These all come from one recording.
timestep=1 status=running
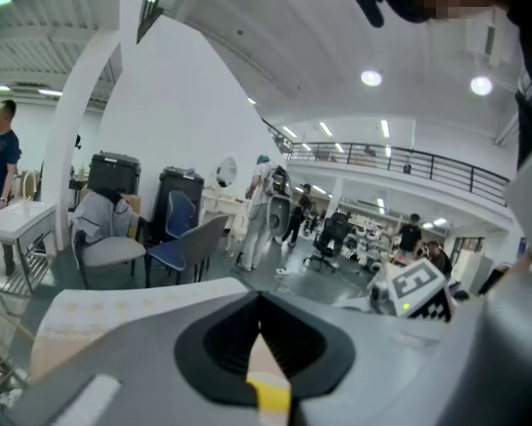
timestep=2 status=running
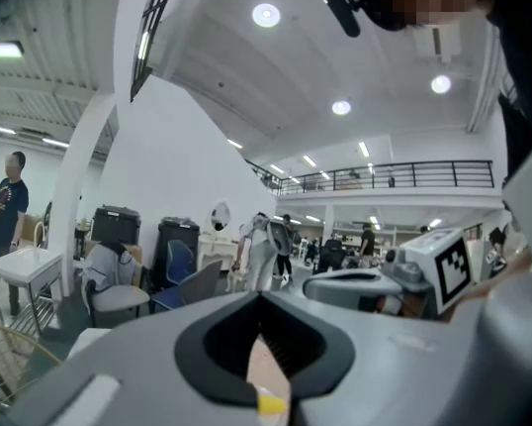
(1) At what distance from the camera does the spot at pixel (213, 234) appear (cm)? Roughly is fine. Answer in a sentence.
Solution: It's about 288 centimetres away.
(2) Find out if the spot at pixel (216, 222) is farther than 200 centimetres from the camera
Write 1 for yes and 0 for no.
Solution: 1
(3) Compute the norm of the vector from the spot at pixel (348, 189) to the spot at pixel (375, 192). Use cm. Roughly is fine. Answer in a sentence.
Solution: They're about 97 centimetres apart.
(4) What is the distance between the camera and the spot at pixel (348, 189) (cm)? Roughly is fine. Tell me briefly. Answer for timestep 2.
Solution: Maybe 487 centimetres.
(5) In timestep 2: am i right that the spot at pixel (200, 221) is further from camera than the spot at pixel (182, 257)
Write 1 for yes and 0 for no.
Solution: 1
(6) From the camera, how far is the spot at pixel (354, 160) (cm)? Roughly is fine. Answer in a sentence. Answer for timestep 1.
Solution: It's roughly 481 centimetres from the lens.
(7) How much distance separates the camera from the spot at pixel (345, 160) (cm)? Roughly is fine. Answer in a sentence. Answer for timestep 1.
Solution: The camera is 518 centimetres from the spot at pixel (345, 160).
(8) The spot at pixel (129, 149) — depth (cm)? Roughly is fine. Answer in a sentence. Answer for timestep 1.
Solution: I'd say 157 centimetres.
